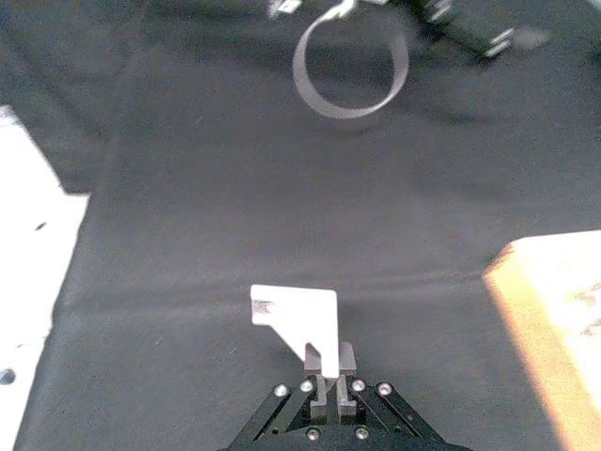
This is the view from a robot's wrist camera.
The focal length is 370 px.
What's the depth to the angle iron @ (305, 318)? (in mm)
Close to 152 mm.
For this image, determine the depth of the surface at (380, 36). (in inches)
Roughly 15.9 in.
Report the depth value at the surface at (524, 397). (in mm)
It's 199 mm away.
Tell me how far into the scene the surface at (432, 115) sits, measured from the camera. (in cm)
I'd estimate 33.6 cm.
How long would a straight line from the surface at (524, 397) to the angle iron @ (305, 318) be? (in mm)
They're about 140 mm apart.
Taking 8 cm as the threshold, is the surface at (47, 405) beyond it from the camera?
Yes
